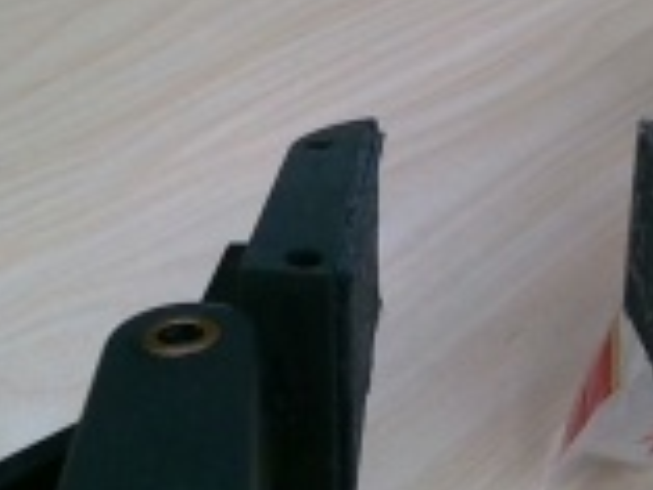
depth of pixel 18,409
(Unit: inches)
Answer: 9.6
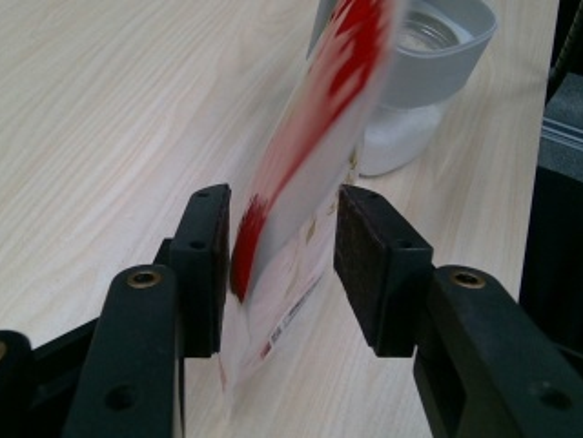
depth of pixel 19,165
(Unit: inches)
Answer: 10.3
